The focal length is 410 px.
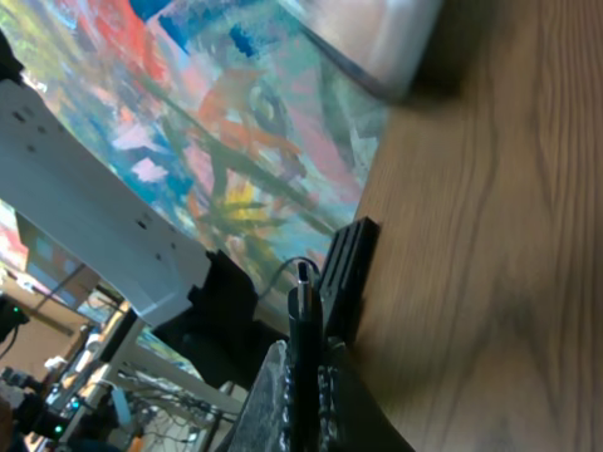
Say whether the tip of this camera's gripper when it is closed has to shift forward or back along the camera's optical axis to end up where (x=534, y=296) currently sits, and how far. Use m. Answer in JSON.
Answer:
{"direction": "forward", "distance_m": 0.184}

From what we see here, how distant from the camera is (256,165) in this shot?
1.086 meters

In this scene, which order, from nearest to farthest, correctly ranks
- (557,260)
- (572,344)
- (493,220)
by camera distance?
1. (572,344)
2. (557,260)
3. (493,220)

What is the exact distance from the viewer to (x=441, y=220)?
41.4 centimetres

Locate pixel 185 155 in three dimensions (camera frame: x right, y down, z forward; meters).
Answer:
(-0.334, -0.204, 1.164)

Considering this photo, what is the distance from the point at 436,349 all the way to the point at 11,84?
1.185 ft

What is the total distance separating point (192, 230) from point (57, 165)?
4.009ft

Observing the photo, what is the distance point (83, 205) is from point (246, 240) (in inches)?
43.74

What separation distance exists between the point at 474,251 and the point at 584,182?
0.095m

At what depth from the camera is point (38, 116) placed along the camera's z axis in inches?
10.88

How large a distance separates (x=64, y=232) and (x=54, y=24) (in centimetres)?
94.3

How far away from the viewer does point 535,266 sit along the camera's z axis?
29.2cm

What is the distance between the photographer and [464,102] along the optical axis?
52.1 cm

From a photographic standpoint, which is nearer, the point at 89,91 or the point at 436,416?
the point at 436,416

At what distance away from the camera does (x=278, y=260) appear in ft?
4.622

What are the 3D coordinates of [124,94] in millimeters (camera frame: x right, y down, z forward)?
(-467, -347, 1064)

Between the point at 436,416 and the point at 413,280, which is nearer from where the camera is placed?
the point at 436,416

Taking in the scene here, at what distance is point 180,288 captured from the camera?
333 millimetres

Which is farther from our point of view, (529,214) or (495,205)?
(495,205)

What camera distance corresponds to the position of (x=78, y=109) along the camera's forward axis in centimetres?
118.5

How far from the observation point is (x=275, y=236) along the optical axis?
130.7cm

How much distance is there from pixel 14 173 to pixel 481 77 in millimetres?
521

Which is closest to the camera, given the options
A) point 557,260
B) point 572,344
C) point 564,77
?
point 572,344

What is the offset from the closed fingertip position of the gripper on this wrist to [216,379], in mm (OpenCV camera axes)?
(-75, 104, 270)

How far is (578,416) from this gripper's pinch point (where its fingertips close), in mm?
203

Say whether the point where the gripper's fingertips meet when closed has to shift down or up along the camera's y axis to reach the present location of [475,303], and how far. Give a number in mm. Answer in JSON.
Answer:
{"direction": "down", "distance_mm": 25}

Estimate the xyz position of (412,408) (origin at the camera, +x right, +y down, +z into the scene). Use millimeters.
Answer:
(83, 137, 306)
